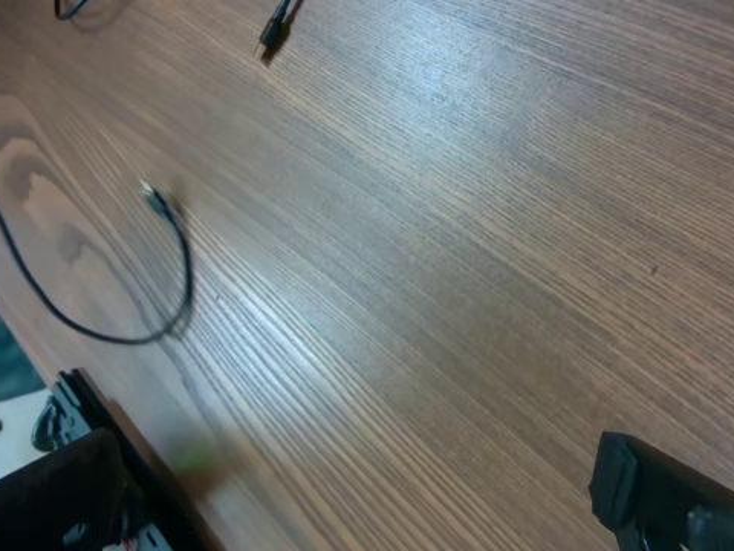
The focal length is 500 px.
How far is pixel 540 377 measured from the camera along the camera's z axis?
28.1 centimetres

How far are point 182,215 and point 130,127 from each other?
0.366ft

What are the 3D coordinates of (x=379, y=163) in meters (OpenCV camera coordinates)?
(0.009, -0.075, 0.330)

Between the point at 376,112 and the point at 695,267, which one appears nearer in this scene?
the point at 695,267

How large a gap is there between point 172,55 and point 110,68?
90 mm

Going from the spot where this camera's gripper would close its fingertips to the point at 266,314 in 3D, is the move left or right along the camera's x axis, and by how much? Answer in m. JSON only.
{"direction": "left", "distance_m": 0.077}

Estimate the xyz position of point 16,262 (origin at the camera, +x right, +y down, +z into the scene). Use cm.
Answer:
(-41.3, -1.5, 57.8)

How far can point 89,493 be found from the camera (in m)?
0.083

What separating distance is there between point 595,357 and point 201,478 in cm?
33.7

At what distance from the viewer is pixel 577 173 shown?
269mm

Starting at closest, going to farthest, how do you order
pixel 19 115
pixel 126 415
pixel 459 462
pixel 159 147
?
pixel 459 462
pixel 159 147
pixel 126 415
pixel 19 115

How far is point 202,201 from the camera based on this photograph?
41.6cm

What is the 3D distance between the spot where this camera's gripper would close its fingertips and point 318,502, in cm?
30.0

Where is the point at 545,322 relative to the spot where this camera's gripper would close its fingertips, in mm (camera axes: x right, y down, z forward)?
(101, -8, 185)

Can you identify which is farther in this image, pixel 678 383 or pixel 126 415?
pixel 126 415

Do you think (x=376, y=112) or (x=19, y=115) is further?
(x=19, y=115)

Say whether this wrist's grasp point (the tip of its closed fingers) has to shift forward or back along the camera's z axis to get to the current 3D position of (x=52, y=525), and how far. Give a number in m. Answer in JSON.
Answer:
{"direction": "back", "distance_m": 0.020}

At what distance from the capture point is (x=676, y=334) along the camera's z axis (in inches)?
9.74

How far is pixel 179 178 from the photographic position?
43.0 centimetres

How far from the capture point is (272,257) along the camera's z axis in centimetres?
37.9

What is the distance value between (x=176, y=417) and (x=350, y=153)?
281 mm

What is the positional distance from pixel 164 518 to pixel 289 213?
29.1 centimetres

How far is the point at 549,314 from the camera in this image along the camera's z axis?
0.912ft

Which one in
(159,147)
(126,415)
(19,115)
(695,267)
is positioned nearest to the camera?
(695,267)

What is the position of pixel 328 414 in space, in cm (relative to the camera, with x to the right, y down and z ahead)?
(-2.8, 9.9, 35.6)

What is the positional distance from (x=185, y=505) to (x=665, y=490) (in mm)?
451

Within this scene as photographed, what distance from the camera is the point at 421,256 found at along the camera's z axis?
0.317 meters
